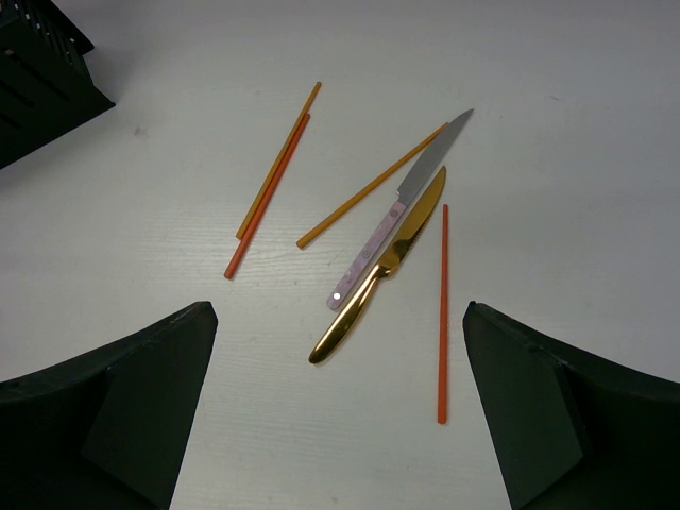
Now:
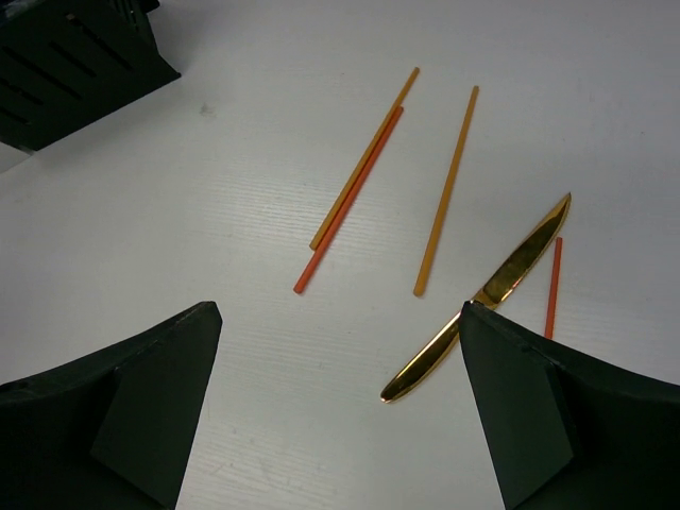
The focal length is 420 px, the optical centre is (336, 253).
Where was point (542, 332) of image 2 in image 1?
[439, 284]
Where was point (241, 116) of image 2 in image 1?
[171, 134]
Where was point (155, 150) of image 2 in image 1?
[94, 170]
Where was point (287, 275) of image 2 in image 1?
[217, 264]
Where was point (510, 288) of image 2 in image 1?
[407, 249]
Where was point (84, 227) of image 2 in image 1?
[27, 245]
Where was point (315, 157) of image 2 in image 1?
[237, 162]
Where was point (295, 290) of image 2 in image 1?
[226, 276]
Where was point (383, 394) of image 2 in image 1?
[310, 358]
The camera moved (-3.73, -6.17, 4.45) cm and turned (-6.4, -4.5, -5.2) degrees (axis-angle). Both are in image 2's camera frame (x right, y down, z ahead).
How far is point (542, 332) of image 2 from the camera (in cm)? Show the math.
Same point in image 1: (439, 284)
Lens distortion: small
Corrected for the turn = (439, 284) rotated by (6.4, 4.5, 5.2) degrees = (473, 248)
Parallax in y = 248 - 332 = -84 px
Pixels from centre = 248 - 253 = -5 px
Depth = (focal length * move down - pixels from centre * move ahead) / parallax = (420 * (-6.17) - (-5) * 4.45) / (-84) = (-2591.4 - (-22.25)) / (-84) = -2569.15 / (-84) = 30.6 cm
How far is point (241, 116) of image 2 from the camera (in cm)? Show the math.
Same point in image 1: (171, 134)
Lens distortion: small
Corrected for the turn = (171, 134) rotated by (6.4, 4.5, 5.2) degrees = (216, 72)
Parallax in y = 72 - 116 = -44 px
Pixels from centre = 72 - 253 = -181 px
Depth = (focal length * move down - pixels from centre * move ahead) / parallax = (420 * (-6.17) - (-181) * 4.45) / (-44) = (-2591.4 - (-805.45)) / (-44) = -1785.95 / (-44) = 40.6 cm
